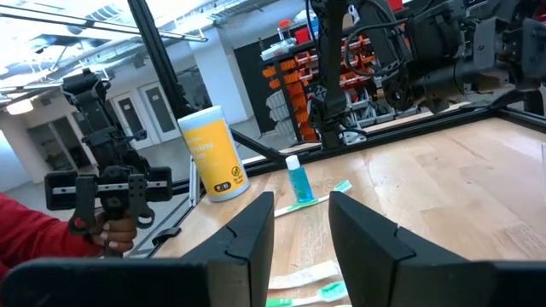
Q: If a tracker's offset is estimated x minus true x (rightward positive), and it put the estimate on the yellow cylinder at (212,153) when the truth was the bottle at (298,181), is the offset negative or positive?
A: negative
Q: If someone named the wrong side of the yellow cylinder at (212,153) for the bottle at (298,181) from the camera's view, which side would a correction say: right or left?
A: right
